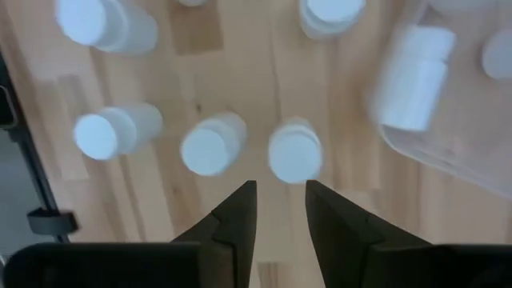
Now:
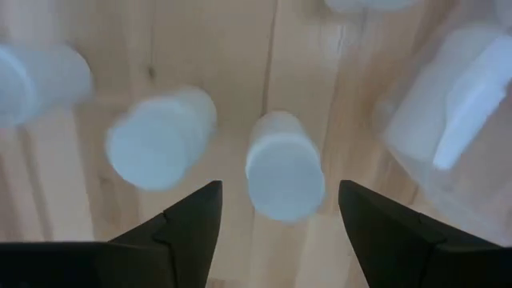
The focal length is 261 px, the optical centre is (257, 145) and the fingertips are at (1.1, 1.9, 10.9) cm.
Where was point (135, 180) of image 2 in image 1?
[199, 170]
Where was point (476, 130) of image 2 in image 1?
[435, 96]
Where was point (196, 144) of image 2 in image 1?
[233, 143]
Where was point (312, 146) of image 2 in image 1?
[316, 135]
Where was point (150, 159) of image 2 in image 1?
[207, 155]
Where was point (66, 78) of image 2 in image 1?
[148, 120]
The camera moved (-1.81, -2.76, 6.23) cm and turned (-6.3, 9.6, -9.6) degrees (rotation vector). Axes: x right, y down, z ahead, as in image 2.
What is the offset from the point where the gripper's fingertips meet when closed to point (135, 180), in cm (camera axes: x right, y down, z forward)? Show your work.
In image 1: (199, 170)
Lens distortion: small
Corrected for the turn = (199, 170) rotated by (6.3, -9.6, 9.6) degrees = (150, 128)
Disparity in y = 128 - 180 = -52 px
Pixels from centre = 128 - 145 = -17 px
Depth = (focal length · move down - pixels from centre · move ahead) / disparity = (261 · (-2.76) - (-17) · 6.23) / (-52) = (-720.36 - (-105.91)) / (-52) = -614.45 / (-52) = 11.8 cm
Right of the camera = (x - centre x) · depth / focal length = (135 - 257) · 11.8 / 261 = -5.5 cm
Down from the camera = (y - centre y) · depth / focal length = (180 - 145) · 11.8 / 261 = 1.6 cm
From the fingertips = (right, down, depth) - fingertips = (-5.5, 1.6, 11.8) - (1.1, 1.9, 10.9) = (-6.6, -0.3, 0.9) cm
Is that point where the fingertips would close? no
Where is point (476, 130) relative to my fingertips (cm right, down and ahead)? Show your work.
In image 1: (435, 96)
Lens distortion: small
Corrected for the turn = (435, 96) rotated by (6.3, -9.6, 9.6) degrees = (387, 97)
Disparity in x = 387 - 476 = -89 px
Pixels from centre = 387 - 257 = 130 px
Depth = (focal length · move right - pixels from centre · move ahead) / disparity = (261 · (-1.81) - 130 · 6.23) / (-89) = (-472.41 - 809.9) / (-89) = -1282.31 / (-89) = 14.4 cm
Right of the camera ≈ 12.3 cm
Down from the camera ≈ -0.9 cm
From the fingertips = (right, down, depth) - fingertips = (12.3, -0.9, 14.4) - (1.1, 1.9, 10.9) = (11.2, -2.8, 3.5) cm
Is that point where the fingertips would close? no
